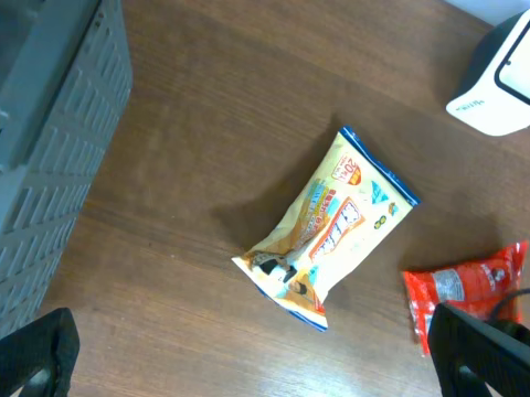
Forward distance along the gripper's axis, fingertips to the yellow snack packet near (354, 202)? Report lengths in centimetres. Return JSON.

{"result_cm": 30.0}

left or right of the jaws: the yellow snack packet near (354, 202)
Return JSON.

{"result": "right"}

